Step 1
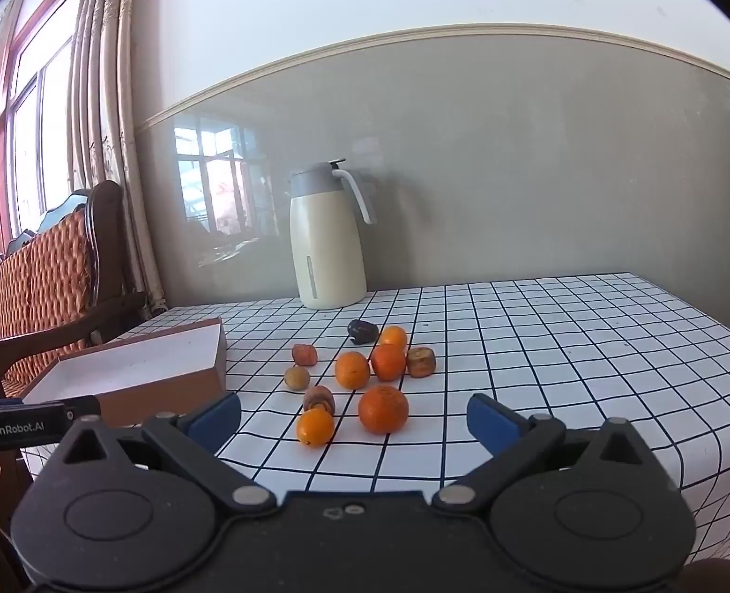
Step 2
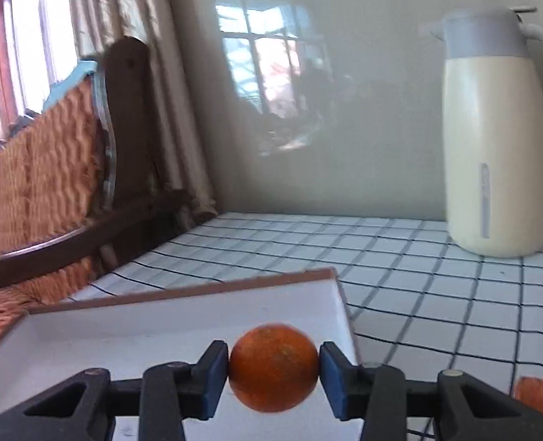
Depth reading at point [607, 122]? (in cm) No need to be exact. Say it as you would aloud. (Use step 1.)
Fifty-six centimetres
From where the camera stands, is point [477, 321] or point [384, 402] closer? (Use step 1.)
Point [384, 402]
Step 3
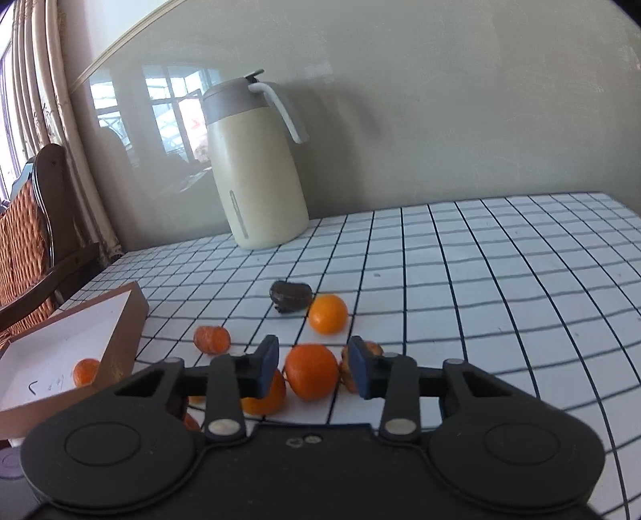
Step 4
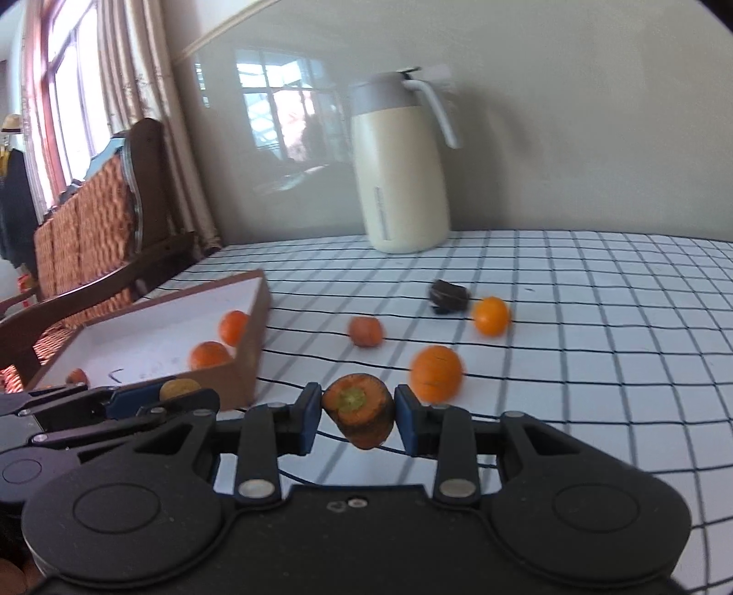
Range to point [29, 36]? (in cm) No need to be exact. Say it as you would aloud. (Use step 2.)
One hundred forty centimetres
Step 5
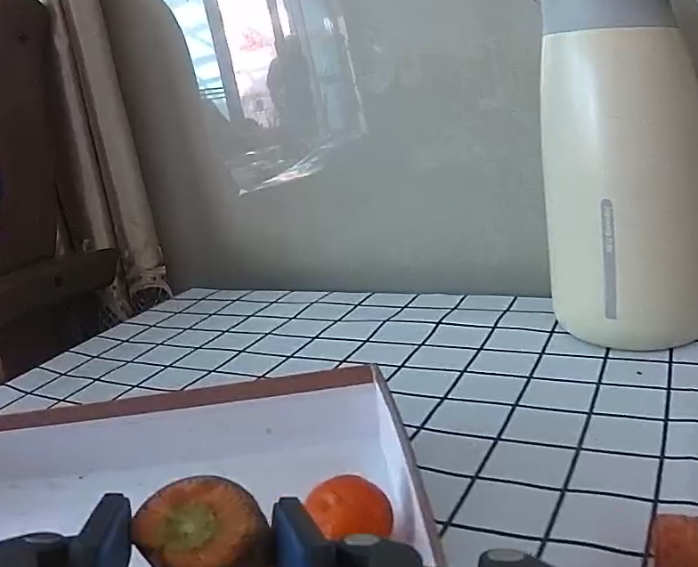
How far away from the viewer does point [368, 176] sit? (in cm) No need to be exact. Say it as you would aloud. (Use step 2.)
Fifty-seven centimetres
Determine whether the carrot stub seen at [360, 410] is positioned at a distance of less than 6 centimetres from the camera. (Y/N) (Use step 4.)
N
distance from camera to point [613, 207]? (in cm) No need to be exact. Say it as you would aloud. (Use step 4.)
Forty-three centimetres
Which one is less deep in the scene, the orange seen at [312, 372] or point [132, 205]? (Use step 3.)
The orange seen at [312, 372]
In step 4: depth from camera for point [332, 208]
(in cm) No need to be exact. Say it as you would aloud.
Sixty-eight centimetres
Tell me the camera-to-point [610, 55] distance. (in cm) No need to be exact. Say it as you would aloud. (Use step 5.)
Forty centimetres
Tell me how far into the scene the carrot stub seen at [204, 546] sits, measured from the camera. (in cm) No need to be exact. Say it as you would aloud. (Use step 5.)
Twelve centimetres
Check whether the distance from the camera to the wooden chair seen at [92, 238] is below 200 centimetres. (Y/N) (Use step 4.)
Y
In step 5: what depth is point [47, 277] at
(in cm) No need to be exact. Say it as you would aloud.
Sixty-six centimetres
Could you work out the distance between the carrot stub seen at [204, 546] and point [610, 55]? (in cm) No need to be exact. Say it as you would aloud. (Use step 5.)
Forty centimetres
